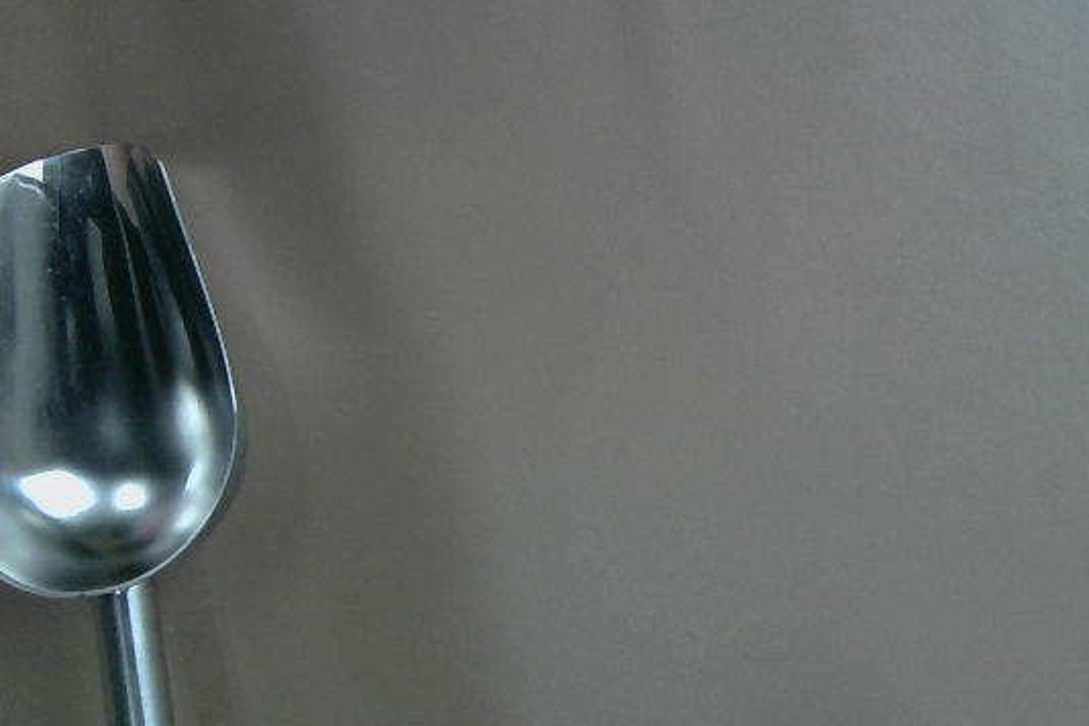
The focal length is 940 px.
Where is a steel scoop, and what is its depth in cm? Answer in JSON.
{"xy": [94, 380], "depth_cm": 30.8}
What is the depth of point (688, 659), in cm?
33.8
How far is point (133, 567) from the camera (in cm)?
29.0
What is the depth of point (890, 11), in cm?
33.4
